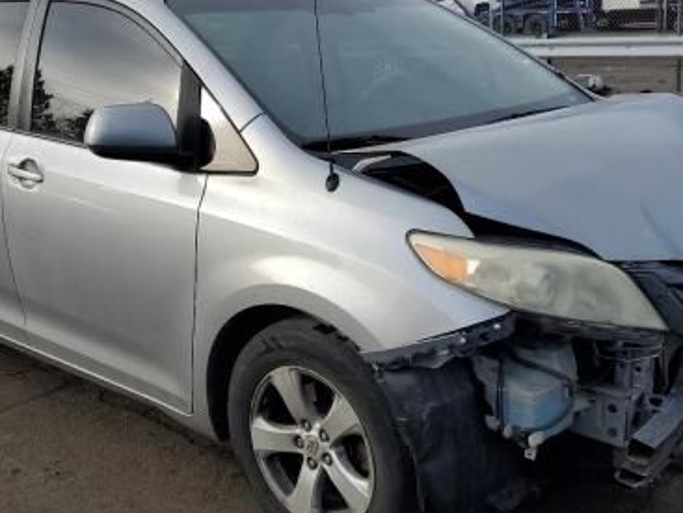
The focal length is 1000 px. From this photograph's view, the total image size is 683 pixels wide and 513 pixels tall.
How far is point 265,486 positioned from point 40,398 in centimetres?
166

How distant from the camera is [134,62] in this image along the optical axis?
3539 mm

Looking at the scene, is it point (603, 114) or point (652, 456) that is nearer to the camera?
point (652, 456)

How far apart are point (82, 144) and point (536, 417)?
1.95 meters

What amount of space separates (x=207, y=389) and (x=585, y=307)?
4.23 feet

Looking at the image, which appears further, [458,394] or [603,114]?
[603,114]

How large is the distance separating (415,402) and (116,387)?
1448 mm

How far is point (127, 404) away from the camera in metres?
4.36

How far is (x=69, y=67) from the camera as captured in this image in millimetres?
3785

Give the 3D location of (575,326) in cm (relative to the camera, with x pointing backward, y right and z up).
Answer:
(-271, 62, -19)

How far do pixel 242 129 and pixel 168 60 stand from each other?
460mm

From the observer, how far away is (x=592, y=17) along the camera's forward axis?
739 inches

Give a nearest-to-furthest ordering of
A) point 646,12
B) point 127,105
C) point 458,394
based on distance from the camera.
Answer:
1. point 458,394
2. point 127,105
3. point 646,12

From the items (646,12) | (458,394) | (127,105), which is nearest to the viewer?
(458,394)

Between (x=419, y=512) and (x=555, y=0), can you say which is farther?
(x=555, y=0)

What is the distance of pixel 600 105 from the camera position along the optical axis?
3881 millimetres

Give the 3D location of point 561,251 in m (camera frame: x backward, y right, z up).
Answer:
(-2.76, 0.60, 0.01)

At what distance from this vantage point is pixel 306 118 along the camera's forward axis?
3330 mm

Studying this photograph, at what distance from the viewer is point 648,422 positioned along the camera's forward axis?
287 cm

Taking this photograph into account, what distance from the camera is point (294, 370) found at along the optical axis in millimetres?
2994

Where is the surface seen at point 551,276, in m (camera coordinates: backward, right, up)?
(-2.72, 0.56, -0.05)

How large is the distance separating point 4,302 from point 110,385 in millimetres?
741

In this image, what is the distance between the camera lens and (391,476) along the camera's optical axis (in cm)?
280
